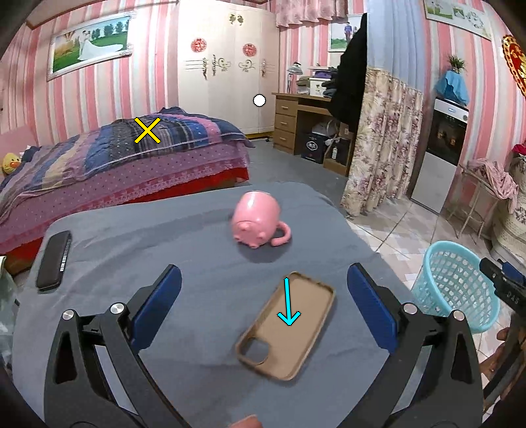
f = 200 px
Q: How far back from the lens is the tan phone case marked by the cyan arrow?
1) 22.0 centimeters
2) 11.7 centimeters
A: 1
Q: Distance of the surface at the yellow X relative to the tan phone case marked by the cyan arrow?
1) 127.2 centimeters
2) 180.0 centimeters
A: 1
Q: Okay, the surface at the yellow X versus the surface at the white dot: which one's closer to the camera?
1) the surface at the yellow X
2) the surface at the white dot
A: 1
